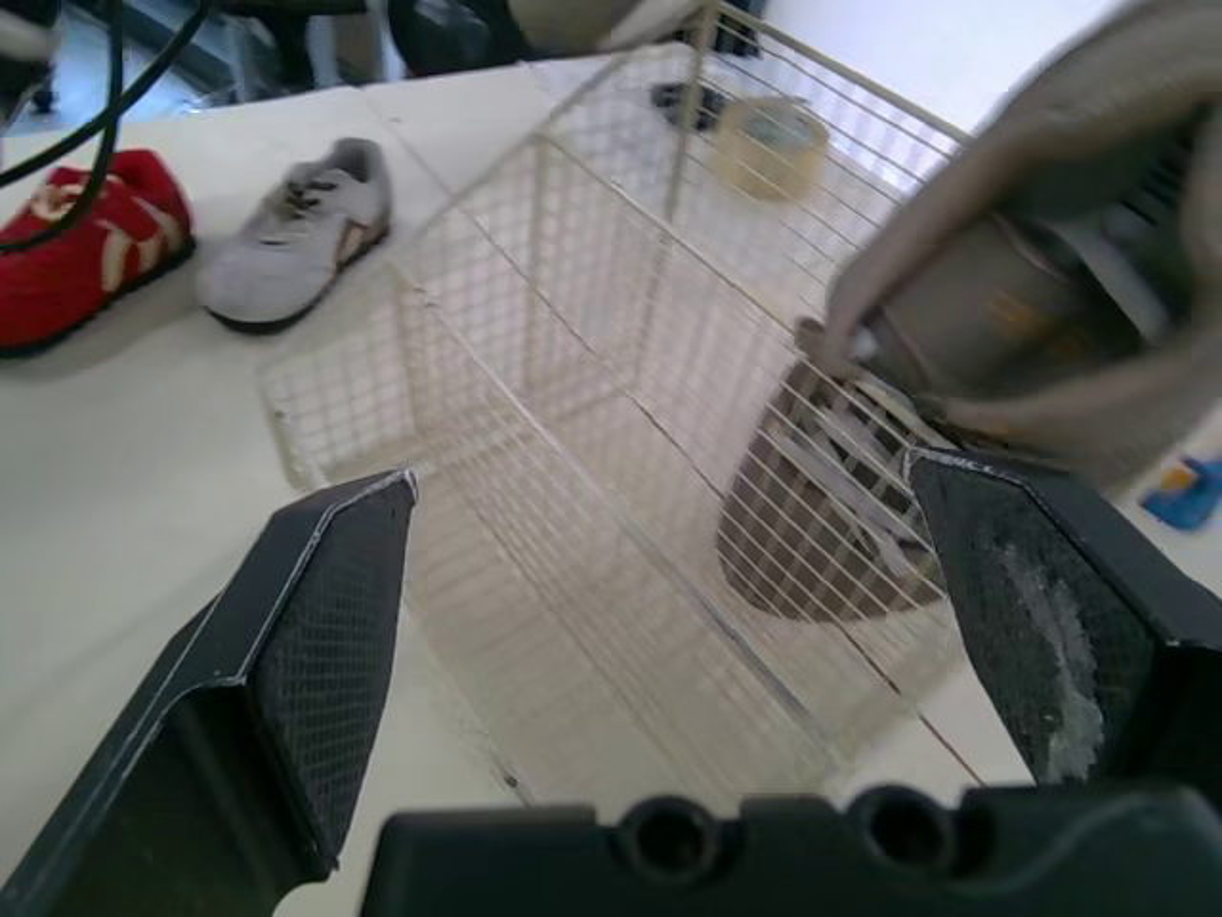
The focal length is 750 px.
Estimate how far from the lens the small white shoe at pixel (325, 214) is.
a: 9 inches b: 19 inches
b
Could you figure out which of the basket at pixel (621, 663) and the red shoe at pixel (134, 237) is farther away?
a: the red shoe b: the basket
a
